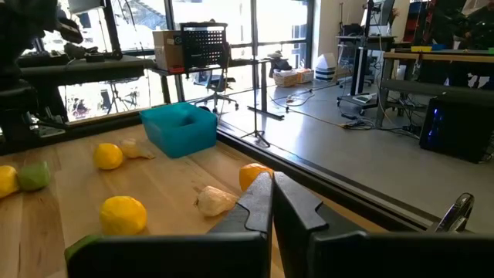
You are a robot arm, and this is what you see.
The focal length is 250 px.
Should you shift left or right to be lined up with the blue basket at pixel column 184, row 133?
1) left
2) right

1

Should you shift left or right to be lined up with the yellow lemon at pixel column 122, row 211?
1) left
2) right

1

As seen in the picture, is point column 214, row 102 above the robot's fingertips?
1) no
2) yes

2

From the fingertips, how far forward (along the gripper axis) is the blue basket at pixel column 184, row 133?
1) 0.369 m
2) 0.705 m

1

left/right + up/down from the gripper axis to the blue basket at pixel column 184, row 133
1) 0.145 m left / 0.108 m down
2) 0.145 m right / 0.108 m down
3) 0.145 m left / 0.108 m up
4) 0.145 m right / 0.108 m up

1

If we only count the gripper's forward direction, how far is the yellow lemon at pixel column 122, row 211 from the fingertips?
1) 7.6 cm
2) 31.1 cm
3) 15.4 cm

3

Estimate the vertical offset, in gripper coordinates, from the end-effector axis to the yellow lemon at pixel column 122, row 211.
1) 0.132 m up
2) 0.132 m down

2

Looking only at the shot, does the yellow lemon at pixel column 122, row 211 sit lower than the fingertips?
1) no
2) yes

2

